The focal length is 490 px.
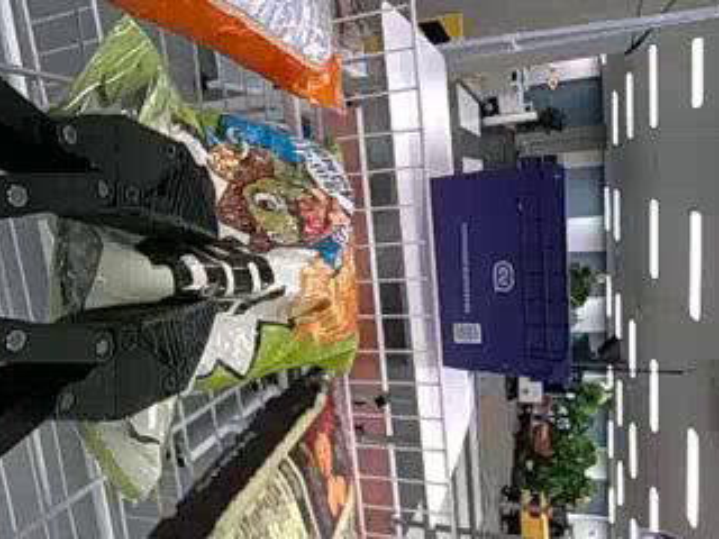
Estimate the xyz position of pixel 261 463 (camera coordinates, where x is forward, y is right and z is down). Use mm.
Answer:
(241, -48, 95)

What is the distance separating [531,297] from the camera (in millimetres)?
1125

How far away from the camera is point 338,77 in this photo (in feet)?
1.069

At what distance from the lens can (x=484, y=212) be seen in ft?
3.730

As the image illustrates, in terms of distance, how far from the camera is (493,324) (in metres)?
1.184

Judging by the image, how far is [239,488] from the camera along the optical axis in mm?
224

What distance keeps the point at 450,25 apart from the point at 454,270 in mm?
1230

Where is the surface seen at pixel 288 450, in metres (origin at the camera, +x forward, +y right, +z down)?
(0.260, -0.037, 0.096)

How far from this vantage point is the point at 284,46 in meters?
0.256

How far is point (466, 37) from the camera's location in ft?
6.468

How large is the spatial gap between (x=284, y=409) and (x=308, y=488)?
50 mm

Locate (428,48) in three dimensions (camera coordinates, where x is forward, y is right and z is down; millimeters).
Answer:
(1266, 181, -583)

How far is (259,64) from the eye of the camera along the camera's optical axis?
0.860 feet

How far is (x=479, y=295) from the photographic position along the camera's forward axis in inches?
46.70
